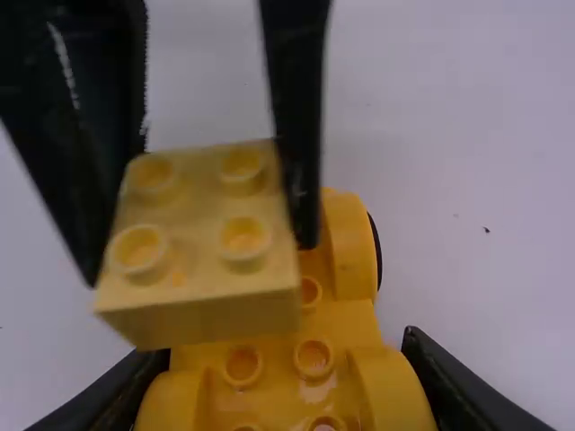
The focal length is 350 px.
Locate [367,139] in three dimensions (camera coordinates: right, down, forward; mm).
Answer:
(36, -37, 164)

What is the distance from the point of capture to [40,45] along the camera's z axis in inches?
1.94

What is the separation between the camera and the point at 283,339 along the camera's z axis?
81 mm

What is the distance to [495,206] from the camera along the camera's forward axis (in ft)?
0.454

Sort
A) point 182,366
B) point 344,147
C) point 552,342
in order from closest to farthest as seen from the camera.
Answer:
point 182,366 < point 552,342 < point 344,147

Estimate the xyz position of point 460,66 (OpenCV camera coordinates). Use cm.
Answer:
(10.0, -8.9, 20.2)

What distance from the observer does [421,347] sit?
3.08 inches

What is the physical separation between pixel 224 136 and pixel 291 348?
11.5 cm

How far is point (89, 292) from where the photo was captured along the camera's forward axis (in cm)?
11.8

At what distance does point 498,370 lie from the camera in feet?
0.331

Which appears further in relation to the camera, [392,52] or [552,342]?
[392,52]

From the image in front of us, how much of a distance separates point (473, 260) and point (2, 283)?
0.538ft

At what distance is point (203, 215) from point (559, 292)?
119 mm

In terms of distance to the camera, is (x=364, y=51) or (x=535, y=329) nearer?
(x=535, y=329)

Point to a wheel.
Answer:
(378,256)

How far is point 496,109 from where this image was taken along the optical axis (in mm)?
177

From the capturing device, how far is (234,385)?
0.075 meters

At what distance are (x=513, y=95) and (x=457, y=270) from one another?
0.396 feet
